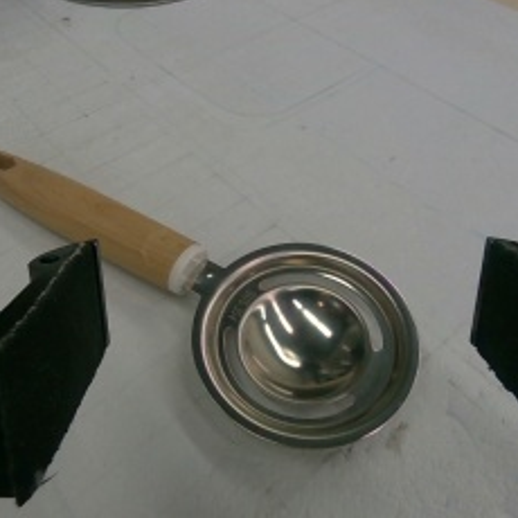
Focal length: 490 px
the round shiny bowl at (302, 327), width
About 7 cm, judging by the image.
